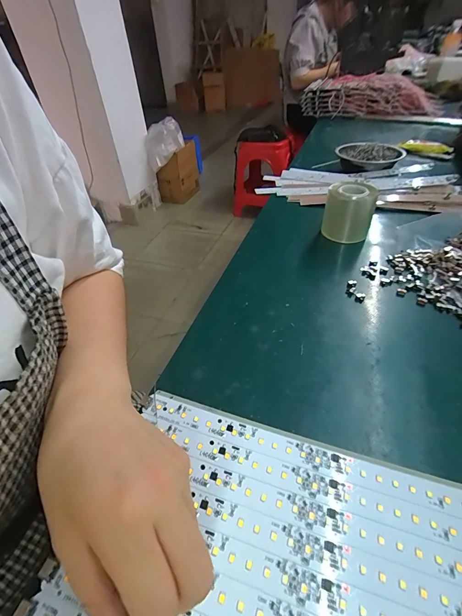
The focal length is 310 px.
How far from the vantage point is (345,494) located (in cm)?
19.7

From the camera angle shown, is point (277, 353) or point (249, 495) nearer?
point (249, 495)

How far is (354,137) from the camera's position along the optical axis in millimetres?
807

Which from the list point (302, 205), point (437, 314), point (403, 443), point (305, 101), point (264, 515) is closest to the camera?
point (264, 515)

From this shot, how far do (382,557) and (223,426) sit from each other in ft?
0.39

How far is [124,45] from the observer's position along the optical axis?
1.59 meters

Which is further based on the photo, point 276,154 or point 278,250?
point 276,154

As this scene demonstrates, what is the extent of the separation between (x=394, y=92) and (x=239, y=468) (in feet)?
3.33

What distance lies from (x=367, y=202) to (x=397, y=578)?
1.222ft

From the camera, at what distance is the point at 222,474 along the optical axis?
0.669 ft

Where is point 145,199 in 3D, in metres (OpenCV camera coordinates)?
(-0.550, -0.704, 1.986)

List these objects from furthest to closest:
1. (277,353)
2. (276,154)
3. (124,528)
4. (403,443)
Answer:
1. (276,154)
2. (277,353)
3. (403,443)
4. (124,528)

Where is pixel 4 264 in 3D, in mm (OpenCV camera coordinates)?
(-122, -23, 165)

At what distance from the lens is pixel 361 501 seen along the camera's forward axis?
0.19 metres

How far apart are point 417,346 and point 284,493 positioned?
0.626 ft

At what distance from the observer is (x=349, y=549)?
176mm

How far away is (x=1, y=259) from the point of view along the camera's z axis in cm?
16.3

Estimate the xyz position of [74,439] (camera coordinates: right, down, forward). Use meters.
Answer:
(-0.081, 0.068, 0.158)

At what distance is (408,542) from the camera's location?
179 mm

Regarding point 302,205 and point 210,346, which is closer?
point 210,346

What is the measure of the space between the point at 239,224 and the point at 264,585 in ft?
5.64

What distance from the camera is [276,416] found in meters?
0.24

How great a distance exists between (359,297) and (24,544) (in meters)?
0.36
